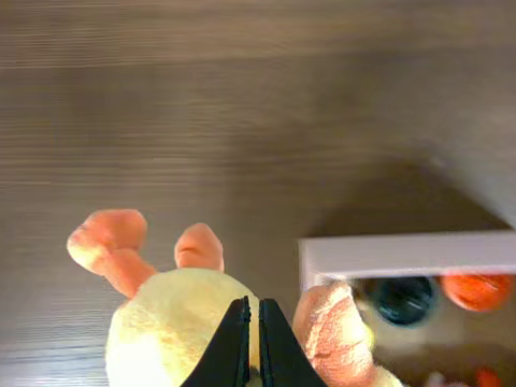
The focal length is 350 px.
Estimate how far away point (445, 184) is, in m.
0.297
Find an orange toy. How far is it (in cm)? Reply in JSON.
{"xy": [477, 290], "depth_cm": 27.1}
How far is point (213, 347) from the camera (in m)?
0.067
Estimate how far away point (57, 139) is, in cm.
30.8
